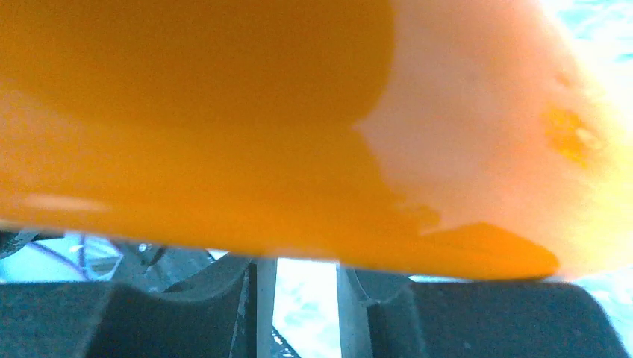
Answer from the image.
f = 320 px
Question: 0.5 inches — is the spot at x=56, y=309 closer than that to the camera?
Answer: No.

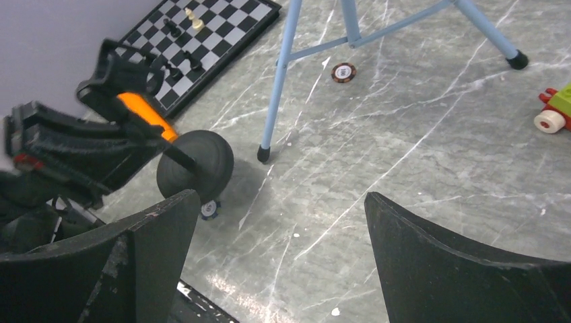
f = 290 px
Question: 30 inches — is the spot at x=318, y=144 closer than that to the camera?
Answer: Yes.

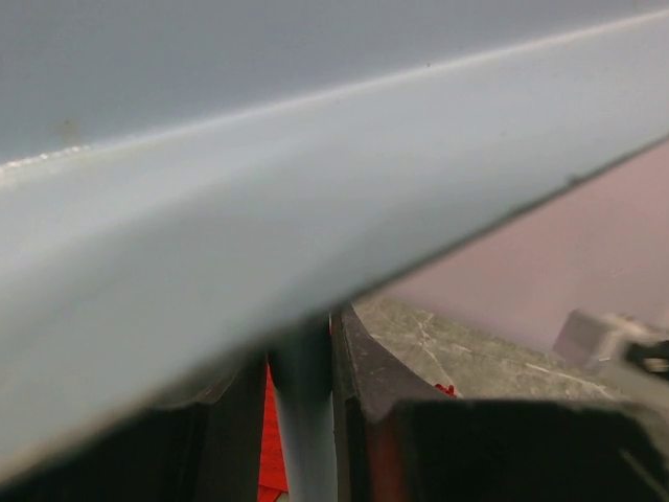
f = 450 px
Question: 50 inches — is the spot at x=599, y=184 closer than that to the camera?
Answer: Yes.

